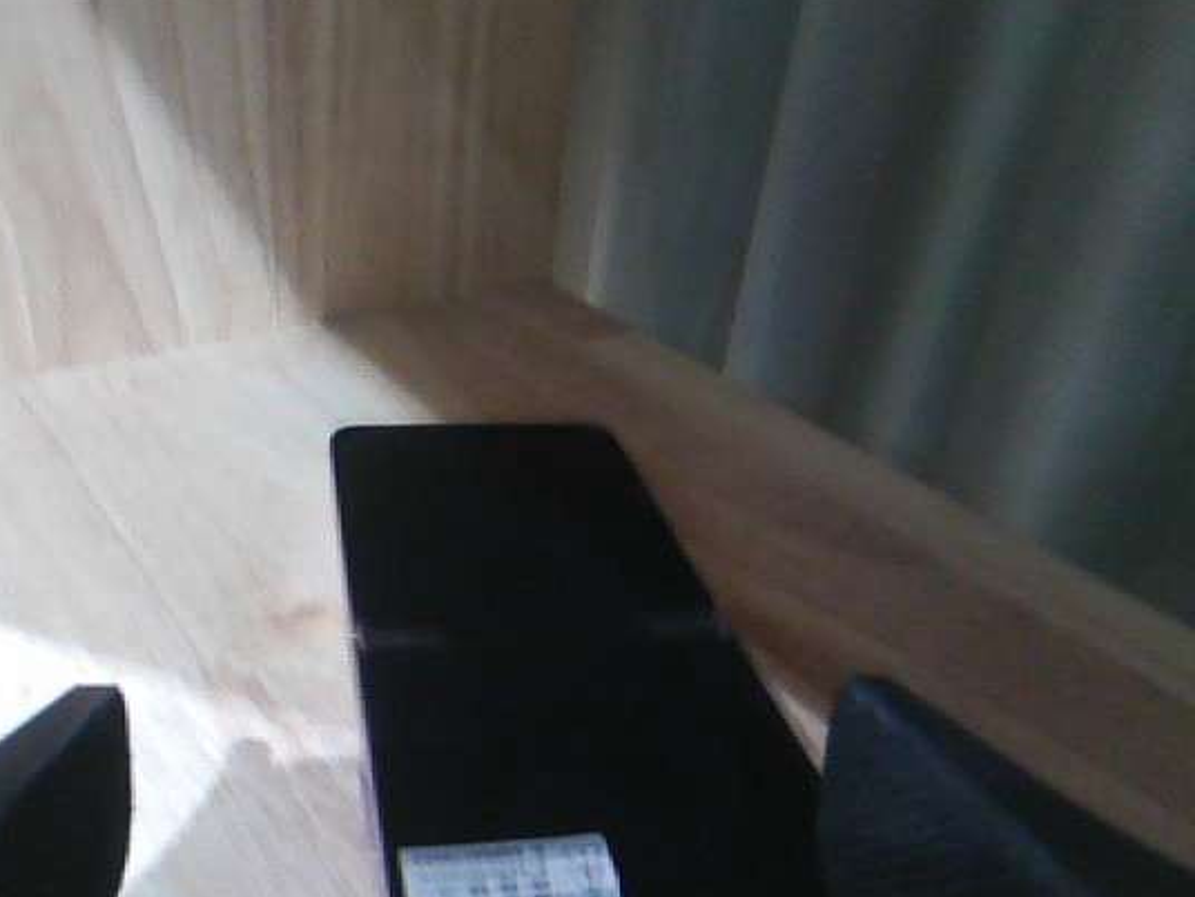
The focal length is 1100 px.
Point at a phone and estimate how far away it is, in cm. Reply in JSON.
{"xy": [594, 791], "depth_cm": 19.2}
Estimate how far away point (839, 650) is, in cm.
24.5
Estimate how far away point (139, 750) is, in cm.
20.5
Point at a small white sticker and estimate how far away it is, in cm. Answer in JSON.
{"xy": [513, 880], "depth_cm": 17.4}
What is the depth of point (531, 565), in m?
0.255
